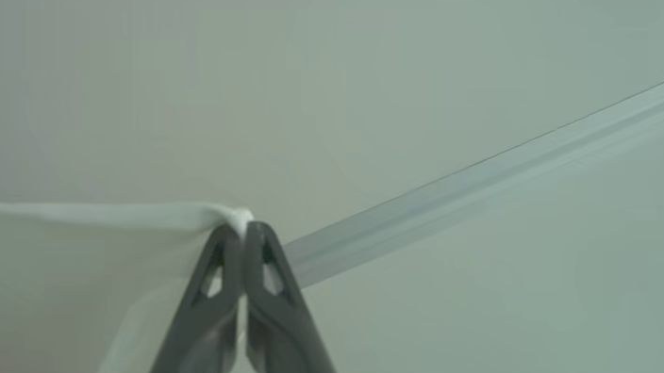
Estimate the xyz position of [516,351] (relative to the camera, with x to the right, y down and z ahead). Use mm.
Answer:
(267, 245, 738)

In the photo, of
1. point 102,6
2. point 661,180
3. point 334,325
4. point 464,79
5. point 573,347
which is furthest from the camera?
point 573,347

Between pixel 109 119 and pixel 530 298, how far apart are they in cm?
59.9

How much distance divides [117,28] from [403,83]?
277 mm

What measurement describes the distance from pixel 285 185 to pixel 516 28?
26.9 centimetres

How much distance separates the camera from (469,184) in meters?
0.57

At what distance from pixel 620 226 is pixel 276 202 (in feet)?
1.58

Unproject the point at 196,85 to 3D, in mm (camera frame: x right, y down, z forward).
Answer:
(-128, -98, 429)

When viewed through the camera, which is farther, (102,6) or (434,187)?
(434,187)

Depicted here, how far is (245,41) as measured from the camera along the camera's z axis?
0.43 m

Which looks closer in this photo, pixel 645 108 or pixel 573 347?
pixel 645 108

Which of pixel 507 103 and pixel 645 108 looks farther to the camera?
pixel 645 108

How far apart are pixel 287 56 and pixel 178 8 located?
10.9 centimetres

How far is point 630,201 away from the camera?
0.68 metres

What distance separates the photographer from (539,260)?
2.214 ft

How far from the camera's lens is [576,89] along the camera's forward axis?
1.857 feet

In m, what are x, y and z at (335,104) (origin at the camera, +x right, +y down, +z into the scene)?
(0.002, -0.080, 0.465)

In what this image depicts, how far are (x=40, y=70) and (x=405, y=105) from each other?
35.6 centimetres

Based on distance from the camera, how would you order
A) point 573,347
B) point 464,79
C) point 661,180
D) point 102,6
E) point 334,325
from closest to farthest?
1. point 102,6
2. point 464,79
3. point 334,325
4. point 661,180
5. point 573,347

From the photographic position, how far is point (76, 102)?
0.41 metres

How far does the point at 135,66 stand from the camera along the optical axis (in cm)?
41.2

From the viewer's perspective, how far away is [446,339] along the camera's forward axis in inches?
26.78

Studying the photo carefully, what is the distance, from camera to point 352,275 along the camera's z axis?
1.889 feet
